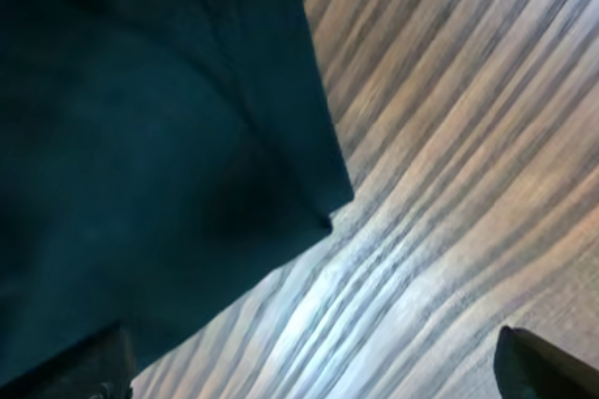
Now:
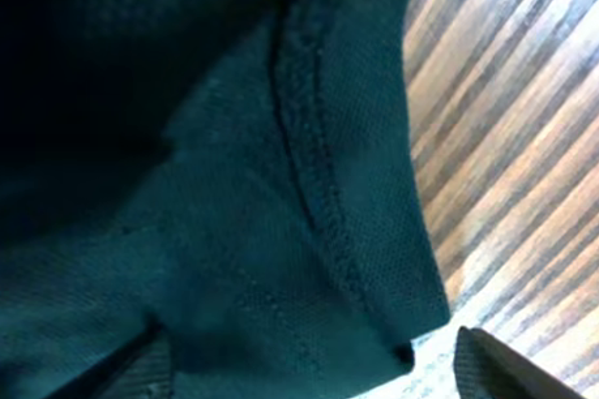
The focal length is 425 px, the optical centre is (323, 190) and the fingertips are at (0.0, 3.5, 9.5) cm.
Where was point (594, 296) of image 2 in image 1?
[484, 201]
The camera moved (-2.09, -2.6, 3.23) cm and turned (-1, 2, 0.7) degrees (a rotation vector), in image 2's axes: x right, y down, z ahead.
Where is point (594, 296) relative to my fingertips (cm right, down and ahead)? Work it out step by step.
Match in image 1: (484, 201)
Lens distortion: small
Without the rotation = (484, 201) rotated by (1, -2, -0.7) degrees = (467, 192)
Parallax in x = 467 − 594 = -127 px
Pixels from centre = 467 − 323 = 144 px
Depth = (focal length × move right − pixels from centre × move ahead) ÷ parallax = (425 × (-2.09) − 144 × 3.23) ÷ (-127) = (-888.25 − 465.12) ÷ (-127) = -1353.37 ÷ (-127) = 10.7 cm
Right of the camera = (x − centre x) × depth ÷ focal length = (594 − 323) × 10.7 ÷ 425 = 6.8 cm
Down from the camera = (y − centre y) × depth ÷ focal length = (296 − 190) × 10.7 ÷ 425 = 2.7 cm
From the fingertips = (right, down, depth) − fingertips = (6.8, 2.7, 10.7) − (0.0, 3.5, 9.5) = (6.8, -0.8, 1.2) cm
Between the fingers? no
